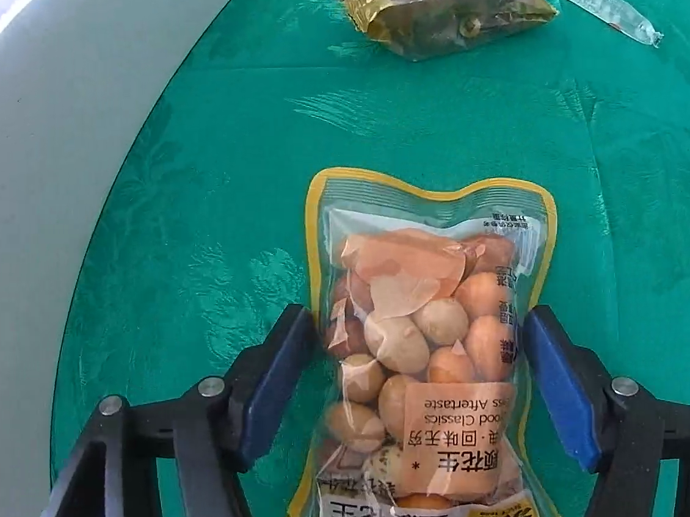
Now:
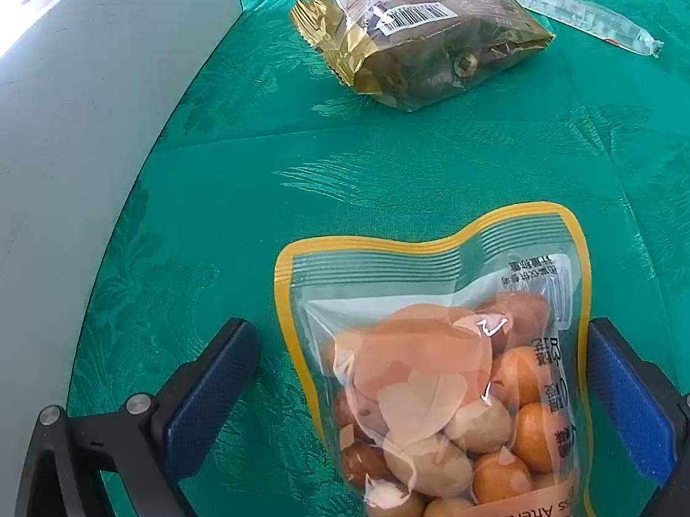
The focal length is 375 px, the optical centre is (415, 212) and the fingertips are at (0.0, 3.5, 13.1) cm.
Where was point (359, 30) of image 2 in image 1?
out of view
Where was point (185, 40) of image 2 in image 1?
out of view
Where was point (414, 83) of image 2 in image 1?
[421, 36]
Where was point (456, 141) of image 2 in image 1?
[451, 91]
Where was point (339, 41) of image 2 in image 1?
out of view
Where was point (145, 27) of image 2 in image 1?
out of view
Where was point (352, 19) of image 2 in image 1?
out of view
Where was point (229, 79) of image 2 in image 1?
[254, 14]
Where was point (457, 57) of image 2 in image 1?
[463, 19]
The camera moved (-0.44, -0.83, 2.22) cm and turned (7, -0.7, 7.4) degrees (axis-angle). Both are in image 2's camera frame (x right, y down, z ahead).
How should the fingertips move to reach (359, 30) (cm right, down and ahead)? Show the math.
Match in image 1: out of view, so can't triangulate
Depth by eye ≈ 13.6 cm
Right of the camera ≈ -2.2 cm
Down from the camera ≈ -7.3 cm
From the fingertips = (right, down, depth) - fingertips = (-2.2, -7.3, 13.6) - (0.0, 3.5, 13.1) = (-2.2, -10.8, 0.5) cm
Between the fingers? no
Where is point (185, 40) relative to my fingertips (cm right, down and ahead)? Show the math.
Match in image 1: out of view, so can't triangulate
Depth by eye ≈ 18.2 cm
Right of the camera ≈ -14.2 cm
Down from the camera ≈ -10.7 cm
From the fingertips = (right, down, depth) - fingertips = (-14.2, -10.7, 18.2) - (0.0, 3.5, 13.1) = (-14.2, -14.2, 5.1) cm
Between the fingers? no
